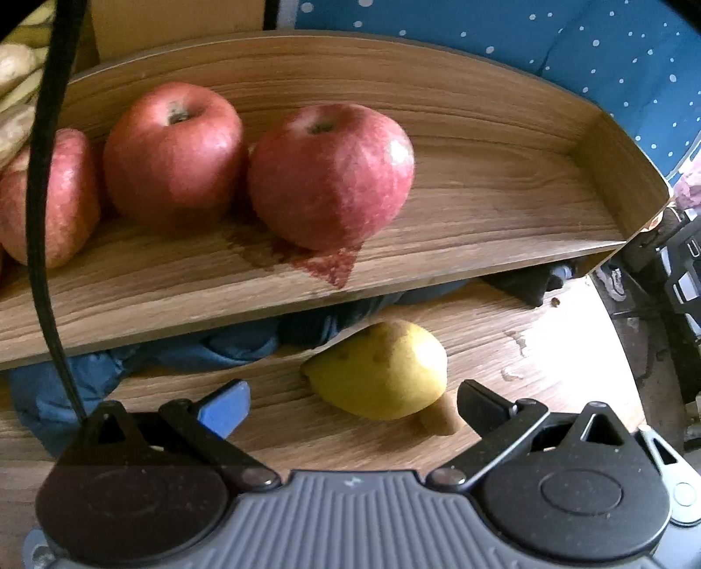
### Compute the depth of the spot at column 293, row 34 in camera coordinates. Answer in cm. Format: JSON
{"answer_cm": 11.6}

